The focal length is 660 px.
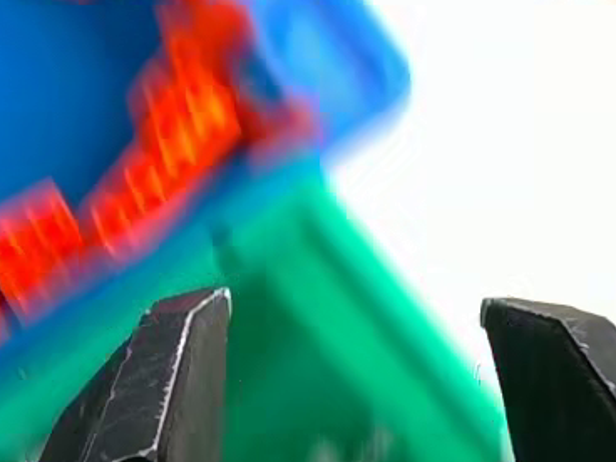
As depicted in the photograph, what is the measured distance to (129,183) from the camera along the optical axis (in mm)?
200

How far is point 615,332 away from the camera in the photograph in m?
0.079

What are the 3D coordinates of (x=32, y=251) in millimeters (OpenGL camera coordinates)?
(-80, -6, -192)

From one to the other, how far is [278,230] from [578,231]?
0.453ft

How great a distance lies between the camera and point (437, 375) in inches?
6.12

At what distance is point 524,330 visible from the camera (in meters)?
0.091

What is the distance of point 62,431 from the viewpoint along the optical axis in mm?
67

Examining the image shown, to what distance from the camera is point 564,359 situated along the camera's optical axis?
7.8cm

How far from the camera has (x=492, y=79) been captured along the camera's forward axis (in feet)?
0.845

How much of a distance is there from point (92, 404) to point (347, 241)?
0.317 feet

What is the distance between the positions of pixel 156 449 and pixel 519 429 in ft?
0.187

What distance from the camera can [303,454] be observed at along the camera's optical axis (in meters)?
0.189

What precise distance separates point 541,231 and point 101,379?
0.206 metres

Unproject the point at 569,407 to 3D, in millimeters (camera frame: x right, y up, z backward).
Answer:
(31, -21, -77)

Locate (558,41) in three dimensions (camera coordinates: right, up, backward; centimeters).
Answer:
(9.9, 7.5, -26.9)

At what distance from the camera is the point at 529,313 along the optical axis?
0.089m
